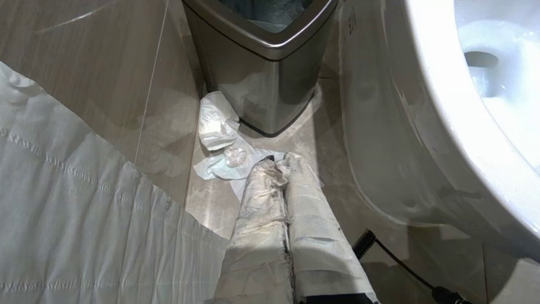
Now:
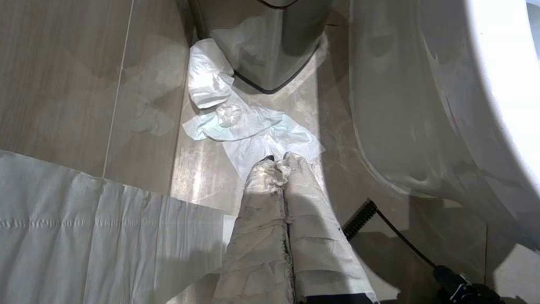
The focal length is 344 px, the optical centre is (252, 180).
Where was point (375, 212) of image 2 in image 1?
[374, 241]
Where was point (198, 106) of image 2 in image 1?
[208, 148]
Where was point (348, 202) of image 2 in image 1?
[348, 233]
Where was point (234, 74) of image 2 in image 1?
[239, 121]
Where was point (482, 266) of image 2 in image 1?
[483, 292]
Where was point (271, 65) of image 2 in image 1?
[271, 112]
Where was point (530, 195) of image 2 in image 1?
[479, 187]
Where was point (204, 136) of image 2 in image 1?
[213, 175]
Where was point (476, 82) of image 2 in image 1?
[427, 103]
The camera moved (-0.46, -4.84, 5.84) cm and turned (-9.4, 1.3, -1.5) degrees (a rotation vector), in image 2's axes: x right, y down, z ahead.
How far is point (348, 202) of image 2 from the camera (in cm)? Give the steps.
In image 1: (348, 233)
Lens distortion: small
Without the rotation = (348, 233) rotated by (9.4, -1.3, 1.5) degrees = (338, 178)
Disparity in y = 178 - 202 = -24 px
Pixels from centre = 178 - 180 = -2 px
Depth = (focal length * move down - pixels from centre * move ahead) / disparity = (344 * (-4.84) - (-2) * 5.84) / (-24) = (-1664.96 - (-11.68)) / (-24) = -1653.28 / (-24) = 68.9 cm
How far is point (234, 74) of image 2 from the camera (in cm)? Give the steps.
In image 1: (239, 121)
Lens distortion: small
Without the rotation = (239, 121) rotated by (9.4, -1.3, 1.5) degrees = (233, 60)
Disparity in y = 60 - 74 = -14 px
Pixels from centre = 60 - 180 = -120 px
Depth = (focal length * move down - pixels from centre * move ahead) / disparity = (344 * (-4.84) - (-120) * 5.84) / (-14) = (-1664.96 - (-700.8)) / (-14) = -964.16 / (-14) = 68.9 cm
